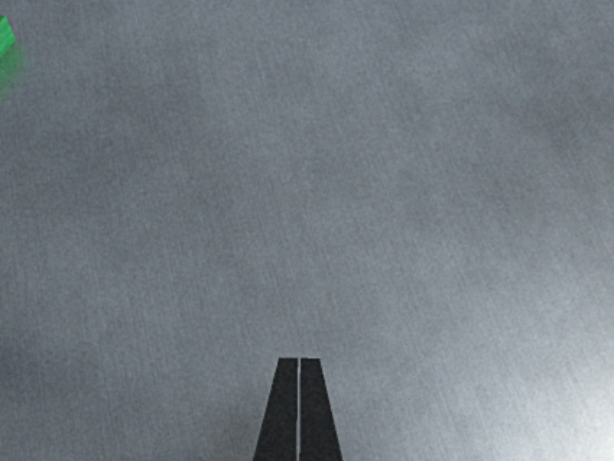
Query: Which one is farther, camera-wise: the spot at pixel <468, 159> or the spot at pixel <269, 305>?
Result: the spot at pixel <468, 159>
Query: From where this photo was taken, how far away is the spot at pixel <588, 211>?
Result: 0.291 m
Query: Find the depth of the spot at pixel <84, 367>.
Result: 0.224 m
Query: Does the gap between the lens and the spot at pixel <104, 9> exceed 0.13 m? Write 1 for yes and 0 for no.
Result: 1
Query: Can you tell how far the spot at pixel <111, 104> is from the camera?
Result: 0.271 m
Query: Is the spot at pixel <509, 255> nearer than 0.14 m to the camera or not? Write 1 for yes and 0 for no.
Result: 0
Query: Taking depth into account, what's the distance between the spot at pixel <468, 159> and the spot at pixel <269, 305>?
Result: 0.126 m
